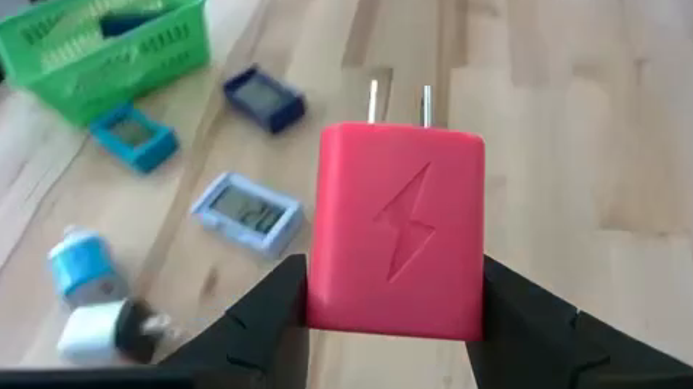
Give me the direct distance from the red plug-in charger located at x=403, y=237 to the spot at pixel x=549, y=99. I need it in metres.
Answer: About 0.282 metres.
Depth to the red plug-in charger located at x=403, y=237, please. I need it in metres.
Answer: Maybe 0.081 metres.
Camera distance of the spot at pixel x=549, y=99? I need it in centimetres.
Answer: Roughly 32.1 centimetres from the viewpoint.
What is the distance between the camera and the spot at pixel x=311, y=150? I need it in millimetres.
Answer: The depth is 319 millimetres.
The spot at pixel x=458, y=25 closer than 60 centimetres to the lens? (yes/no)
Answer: Yes.
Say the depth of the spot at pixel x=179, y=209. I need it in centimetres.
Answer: It's about 30.1 centimetres away.
